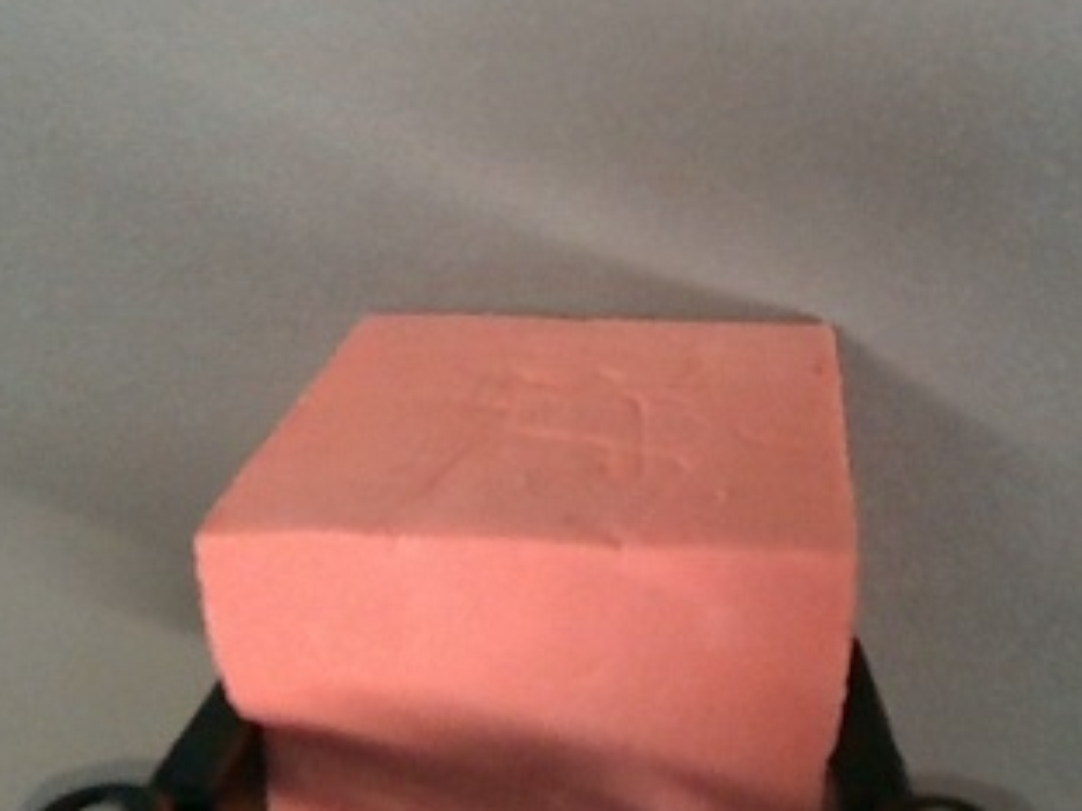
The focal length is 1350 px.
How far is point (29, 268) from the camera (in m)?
0.182
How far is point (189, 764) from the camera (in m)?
0.126
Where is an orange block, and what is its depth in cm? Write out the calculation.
Position in the image: (532, 573)
Edges: (219, 674), (840, 691)
Span in pixels = √((840 − 219)² + (691 − 674)²) = 621 px
True span ≈ 6.0 cm
Depth = focal length × true span / span in pixels = 1350 × 6.0 / 621 = 13.0 cm
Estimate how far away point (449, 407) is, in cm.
15.2
